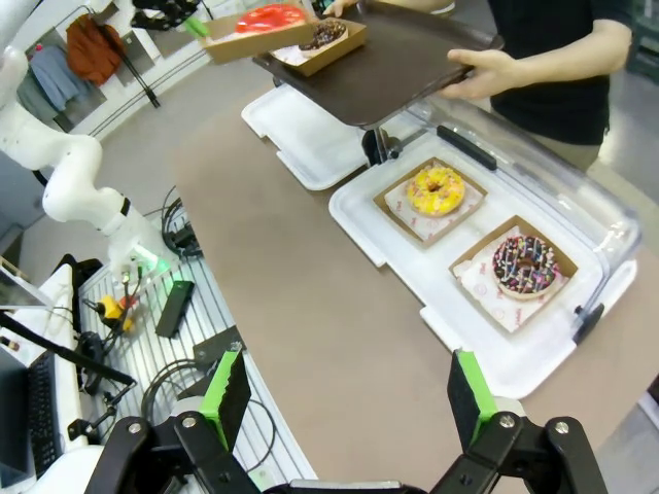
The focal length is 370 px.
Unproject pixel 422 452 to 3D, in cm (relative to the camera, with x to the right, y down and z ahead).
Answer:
(11.6, 24.8, 41.1)

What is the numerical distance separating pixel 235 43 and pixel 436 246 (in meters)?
0.404

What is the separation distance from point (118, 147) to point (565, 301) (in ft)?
12.854

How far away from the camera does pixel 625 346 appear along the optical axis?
382 mm

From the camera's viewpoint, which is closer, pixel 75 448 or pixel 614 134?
pixel 75 448

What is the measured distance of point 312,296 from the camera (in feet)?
1.925

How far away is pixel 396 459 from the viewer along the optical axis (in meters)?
0.415

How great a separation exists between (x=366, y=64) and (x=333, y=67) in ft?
0.183

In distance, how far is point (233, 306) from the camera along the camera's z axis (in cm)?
62.7

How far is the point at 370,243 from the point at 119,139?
12.441 feet

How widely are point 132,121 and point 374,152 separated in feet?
12.684

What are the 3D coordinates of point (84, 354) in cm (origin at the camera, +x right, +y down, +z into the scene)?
(-66.4, 27.1, 83.0)

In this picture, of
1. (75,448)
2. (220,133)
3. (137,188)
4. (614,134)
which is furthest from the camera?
(137,188)

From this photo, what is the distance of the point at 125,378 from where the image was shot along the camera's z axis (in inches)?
26.00

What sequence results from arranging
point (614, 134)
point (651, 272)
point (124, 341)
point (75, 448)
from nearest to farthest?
1. point (651, 272)
2. point (75, 448)
3. point (124, 341)
4. point (614, 134)

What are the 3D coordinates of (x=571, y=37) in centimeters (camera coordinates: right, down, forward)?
(44.4, -39.8, 49.5)

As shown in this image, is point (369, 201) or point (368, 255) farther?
point (369, 201)

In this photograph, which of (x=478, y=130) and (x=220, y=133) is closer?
(x=478, y=130)

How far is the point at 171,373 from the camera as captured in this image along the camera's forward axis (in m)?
0.740

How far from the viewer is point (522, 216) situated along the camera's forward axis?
524 millimetres

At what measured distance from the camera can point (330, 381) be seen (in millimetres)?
502

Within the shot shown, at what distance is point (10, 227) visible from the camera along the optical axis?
9.970 feet

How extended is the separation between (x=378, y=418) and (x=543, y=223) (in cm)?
37.5
